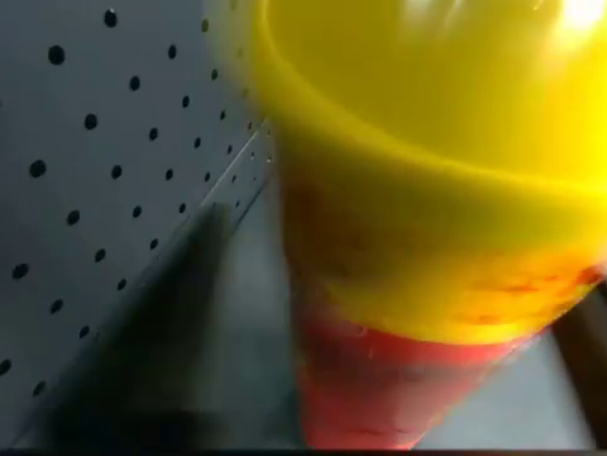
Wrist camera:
Question: From this vantage point, how far off is point (550, 404)? No need to be exact.
Answer: around 0.21m

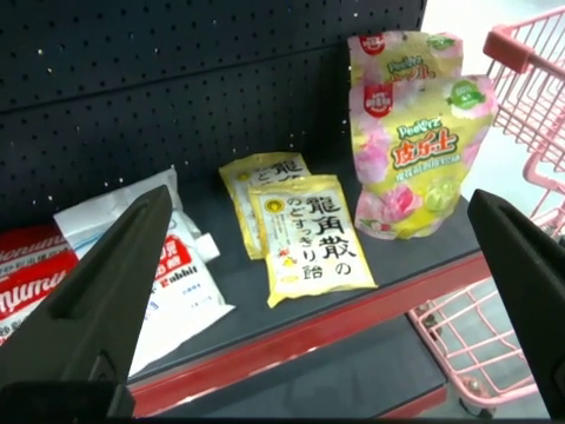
Question: From this vantage point, how far off is point (292, 379)? No need to be exact.
Answer: around 0.77m

